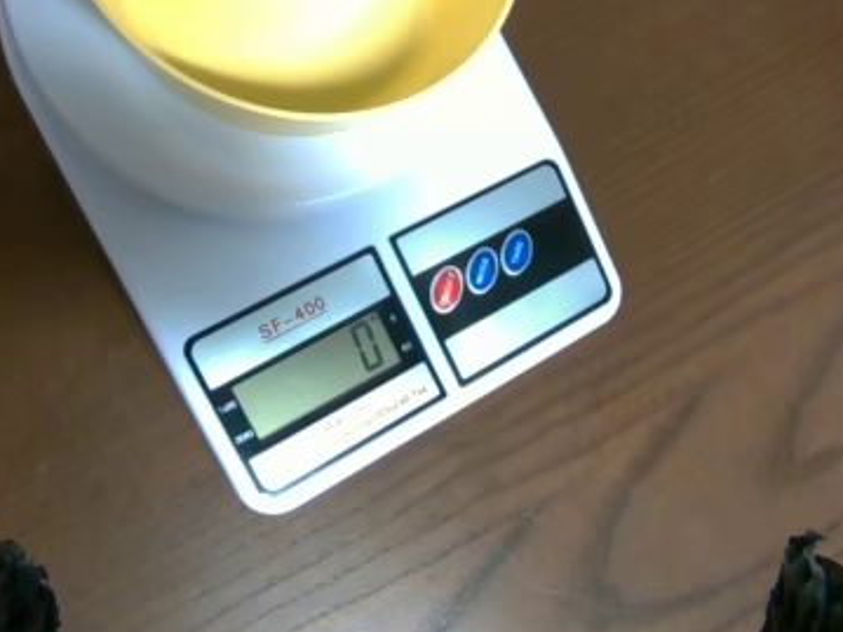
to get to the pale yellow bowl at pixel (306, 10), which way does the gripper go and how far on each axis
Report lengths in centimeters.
3.2cm to the left, 5.8cm up and 17.4cm forward
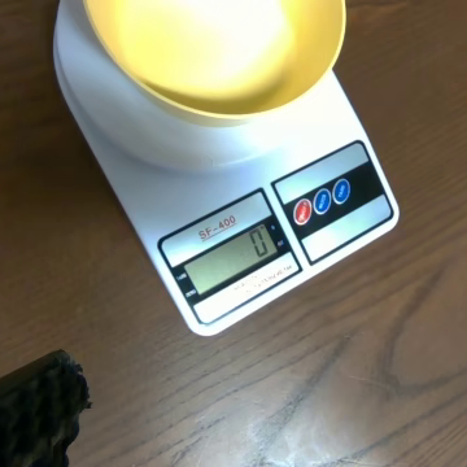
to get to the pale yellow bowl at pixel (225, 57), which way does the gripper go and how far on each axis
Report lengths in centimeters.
3.2cm to the left, 5.8cm up and 17.4cm forward
